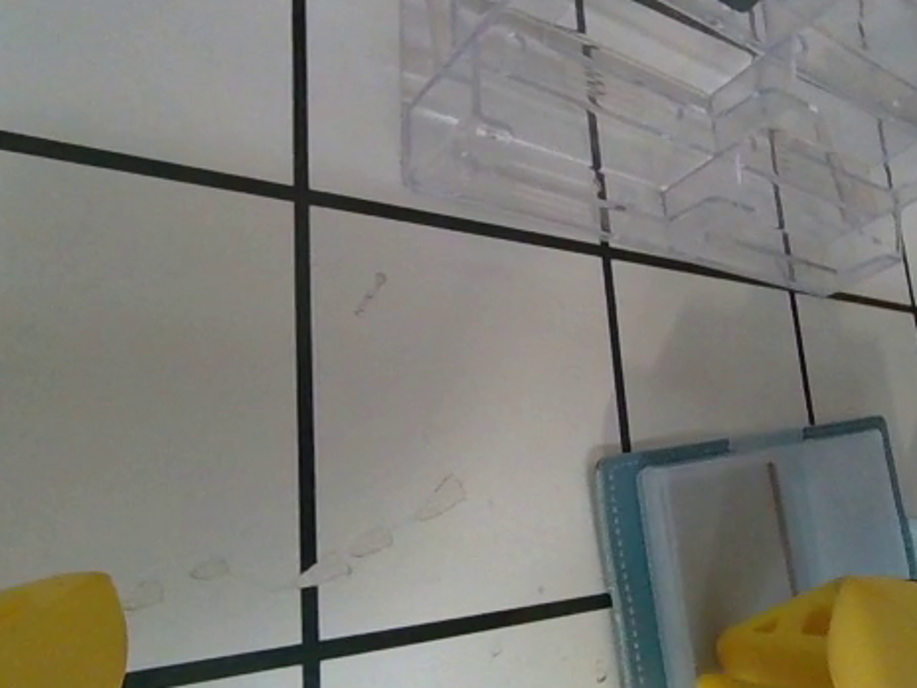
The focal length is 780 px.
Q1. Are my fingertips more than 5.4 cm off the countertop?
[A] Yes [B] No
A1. A

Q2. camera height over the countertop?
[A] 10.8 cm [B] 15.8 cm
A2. B

